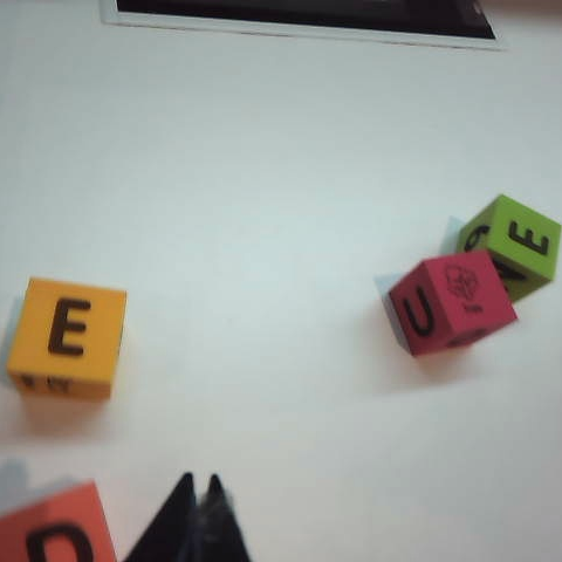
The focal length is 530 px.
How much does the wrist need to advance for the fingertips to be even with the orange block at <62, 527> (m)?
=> 0.088 m.
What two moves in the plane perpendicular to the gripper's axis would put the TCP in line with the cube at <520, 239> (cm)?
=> 19.4 cm to the right, then 7.5 cm down.
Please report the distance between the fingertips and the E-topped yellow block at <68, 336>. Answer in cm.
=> 19.6 cm.
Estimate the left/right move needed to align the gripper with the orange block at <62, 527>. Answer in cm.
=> 7.4 cm to the left.
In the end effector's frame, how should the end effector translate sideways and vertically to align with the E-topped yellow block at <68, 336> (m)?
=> 0.086 m to the left, then 0.077 m down.
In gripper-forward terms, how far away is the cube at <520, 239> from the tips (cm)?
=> 27.7 cm.
